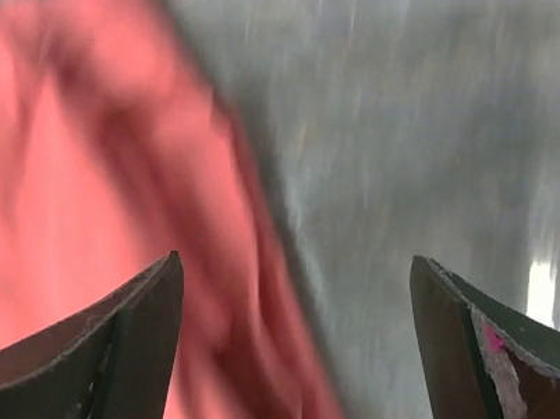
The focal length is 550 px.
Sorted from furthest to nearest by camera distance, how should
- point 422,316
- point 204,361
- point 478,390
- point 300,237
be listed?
point 300,237 → point 204,361 → point 422,316 → point 478,390

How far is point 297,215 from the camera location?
20.3cm

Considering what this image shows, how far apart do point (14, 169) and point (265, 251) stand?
0.309ft

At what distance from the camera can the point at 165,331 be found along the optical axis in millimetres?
131

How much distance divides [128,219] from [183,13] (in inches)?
3.40

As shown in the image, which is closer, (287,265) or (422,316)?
(422,316)

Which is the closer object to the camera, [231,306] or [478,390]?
[478,390]

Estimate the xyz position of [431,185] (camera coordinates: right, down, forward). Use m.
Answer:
(0.053, -0.008, 0.187)

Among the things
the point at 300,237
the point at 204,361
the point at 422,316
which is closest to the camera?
the point at 422,316

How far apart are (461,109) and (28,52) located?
151mm

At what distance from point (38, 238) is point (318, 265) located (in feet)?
0.330

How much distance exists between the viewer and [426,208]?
188 mm

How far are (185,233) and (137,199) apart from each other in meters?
0.021

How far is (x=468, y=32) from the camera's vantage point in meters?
0.179

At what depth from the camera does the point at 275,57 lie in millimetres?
202

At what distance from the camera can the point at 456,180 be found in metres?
0.184

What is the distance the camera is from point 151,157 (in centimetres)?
19.9

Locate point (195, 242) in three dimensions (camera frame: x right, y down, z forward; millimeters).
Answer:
(-30, 12, 197)

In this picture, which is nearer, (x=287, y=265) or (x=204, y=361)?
(x=204, y=361)

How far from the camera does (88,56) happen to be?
201 millimetres

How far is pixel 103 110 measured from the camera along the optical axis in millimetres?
197

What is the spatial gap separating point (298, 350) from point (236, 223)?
0.052 m

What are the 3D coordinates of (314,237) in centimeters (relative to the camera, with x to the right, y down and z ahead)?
(1.3, 1.0, 20.2)
